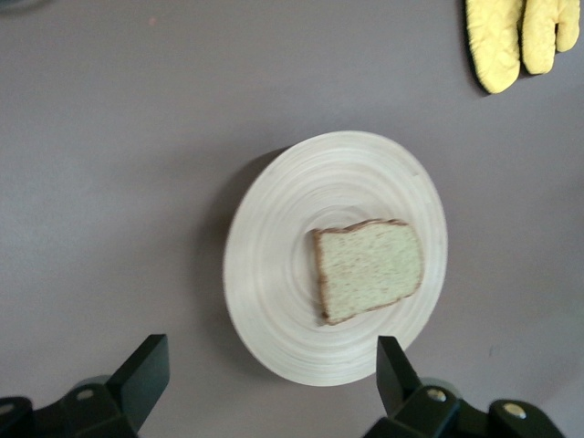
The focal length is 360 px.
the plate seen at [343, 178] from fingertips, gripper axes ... Right: 6.8 cm, then up: 9.2 cm, then forward: 26.7 cm
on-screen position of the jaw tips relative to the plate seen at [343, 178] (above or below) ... Below
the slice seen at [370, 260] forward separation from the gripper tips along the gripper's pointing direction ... 27.3 cm
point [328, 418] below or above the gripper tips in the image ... Below
